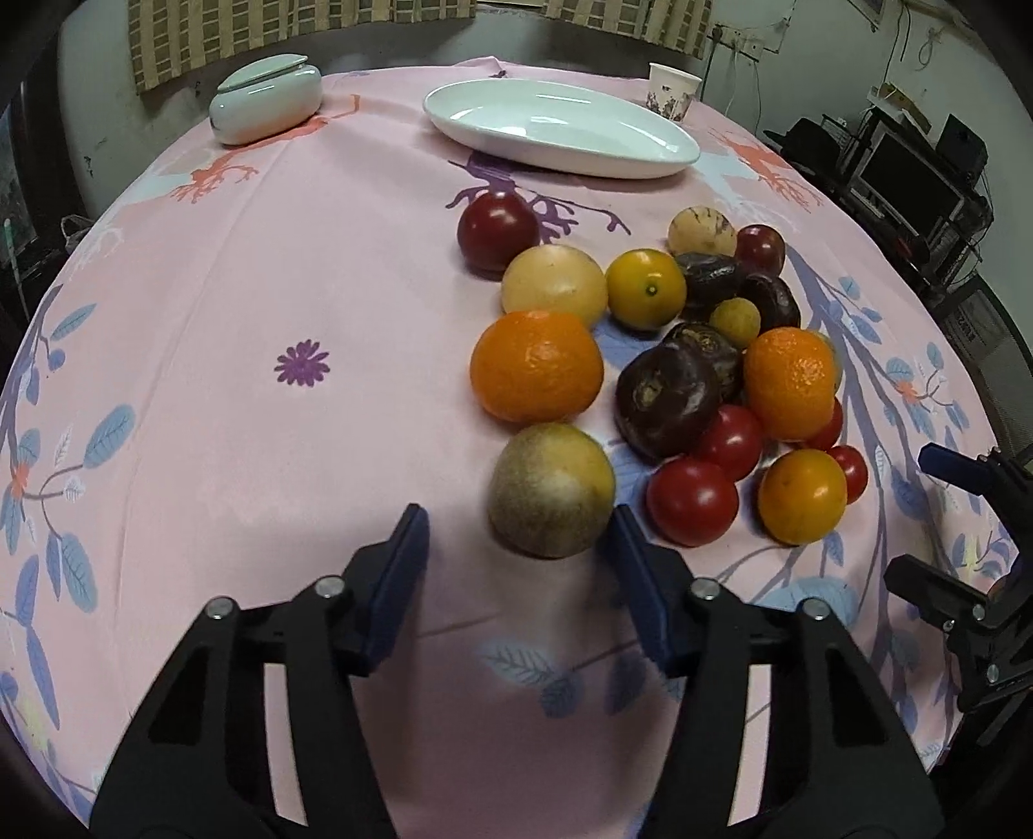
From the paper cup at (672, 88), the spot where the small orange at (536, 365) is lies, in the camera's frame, 19.2 cm to the left, 39.4 cm down and 23.1 cm back.
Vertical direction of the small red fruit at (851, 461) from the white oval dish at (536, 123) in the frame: down
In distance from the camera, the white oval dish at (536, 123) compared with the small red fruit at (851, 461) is farther.
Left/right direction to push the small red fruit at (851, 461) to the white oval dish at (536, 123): left.
